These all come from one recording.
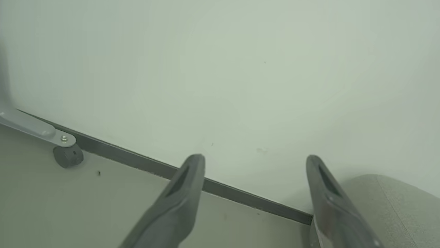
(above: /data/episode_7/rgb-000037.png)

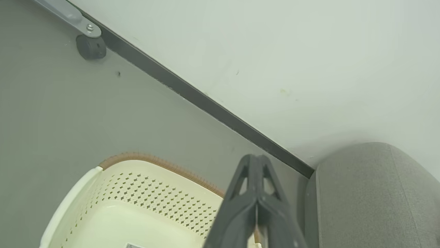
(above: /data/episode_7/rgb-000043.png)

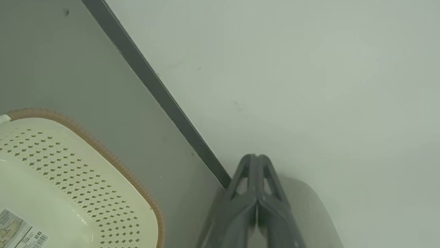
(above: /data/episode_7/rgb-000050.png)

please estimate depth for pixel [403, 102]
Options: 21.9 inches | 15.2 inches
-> 21.9 inches
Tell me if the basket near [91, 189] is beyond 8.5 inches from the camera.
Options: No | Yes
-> Yes
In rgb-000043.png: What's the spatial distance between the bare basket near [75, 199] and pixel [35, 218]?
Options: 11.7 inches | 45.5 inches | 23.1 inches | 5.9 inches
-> 5.9 inches
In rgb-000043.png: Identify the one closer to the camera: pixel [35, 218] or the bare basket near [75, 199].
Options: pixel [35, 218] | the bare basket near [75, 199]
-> the bare basket near [75, 199]
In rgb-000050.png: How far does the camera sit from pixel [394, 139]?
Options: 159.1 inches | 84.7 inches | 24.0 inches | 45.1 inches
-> 24.0 inches
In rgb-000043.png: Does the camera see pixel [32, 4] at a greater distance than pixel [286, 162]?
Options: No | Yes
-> No
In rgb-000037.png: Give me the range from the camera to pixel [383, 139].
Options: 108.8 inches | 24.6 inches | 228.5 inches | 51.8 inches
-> 24.6 inches
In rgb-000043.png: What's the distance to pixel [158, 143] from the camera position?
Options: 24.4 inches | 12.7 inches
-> 24.4 inches
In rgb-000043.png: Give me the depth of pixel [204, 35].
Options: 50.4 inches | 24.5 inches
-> 24.5 inches
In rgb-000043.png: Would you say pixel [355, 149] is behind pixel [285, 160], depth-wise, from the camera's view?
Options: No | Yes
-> No
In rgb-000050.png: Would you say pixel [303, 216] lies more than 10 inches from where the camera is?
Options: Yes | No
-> Yes
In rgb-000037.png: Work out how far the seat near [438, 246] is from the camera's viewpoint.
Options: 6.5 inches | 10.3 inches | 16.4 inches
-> 16.4 inches
